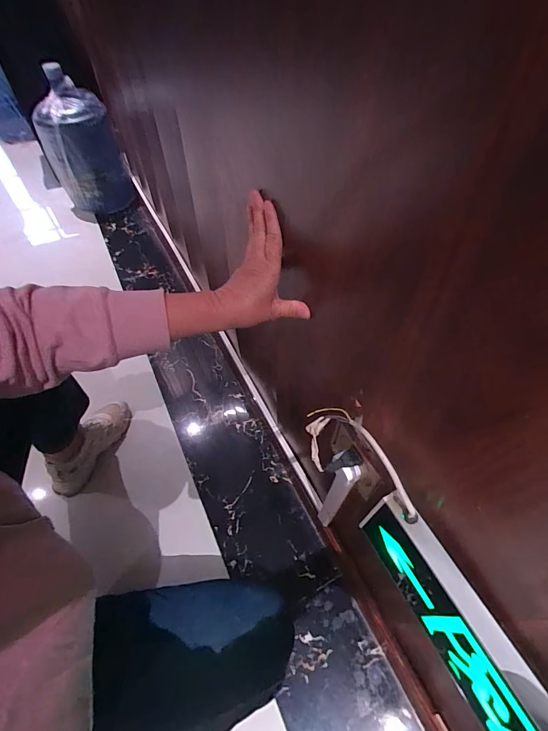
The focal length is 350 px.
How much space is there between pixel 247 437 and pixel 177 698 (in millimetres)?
507

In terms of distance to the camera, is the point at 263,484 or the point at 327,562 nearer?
the point at 327,562

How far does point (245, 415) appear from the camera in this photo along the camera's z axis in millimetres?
896

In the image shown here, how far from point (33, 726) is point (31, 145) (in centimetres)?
237.3

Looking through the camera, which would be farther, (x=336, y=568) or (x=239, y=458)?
(x=239, y=458)

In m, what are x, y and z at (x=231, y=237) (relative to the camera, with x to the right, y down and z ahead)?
(-0.153, -0.460, 1.247)

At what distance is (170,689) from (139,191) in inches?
62.58

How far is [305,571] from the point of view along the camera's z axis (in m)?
0.686

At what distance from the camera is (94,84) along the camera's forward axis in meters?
1.293

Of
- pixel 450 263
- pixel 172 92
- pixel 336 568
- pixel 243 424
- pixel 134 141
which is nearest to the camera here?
pixel 450 263

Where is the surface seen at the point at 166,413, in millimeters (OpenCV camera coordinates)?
(-284, 126, 910)

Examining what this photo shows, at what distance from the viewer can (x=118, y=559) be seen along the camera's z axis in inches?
27.40

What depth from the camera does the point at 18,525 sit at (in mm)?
275

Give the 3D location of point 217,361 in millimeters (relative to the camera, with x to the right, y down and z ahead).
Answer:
(-165, -13, 1006)

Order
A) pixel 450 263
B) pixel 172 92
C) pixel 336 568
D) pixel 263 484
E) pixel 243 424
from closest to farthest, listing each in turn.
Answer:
pixel 450 263
pixel 336 568
pixel 263 484
pixel 243 424
pixel 172 92

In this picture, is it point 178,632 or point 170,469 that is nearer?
point 178,632

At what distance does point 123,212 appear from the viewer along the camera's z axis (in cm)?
138.1

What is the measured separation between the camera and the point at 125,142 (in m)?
1.375

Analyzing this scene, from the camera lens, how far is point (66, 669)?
0.234m

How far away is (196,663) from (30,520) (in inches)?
11.82

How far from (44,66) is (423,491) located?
168.6 centimetres

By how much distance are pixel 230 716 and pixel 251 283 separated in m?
0.541

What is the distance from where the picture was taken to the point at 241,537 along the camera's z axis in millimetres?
726
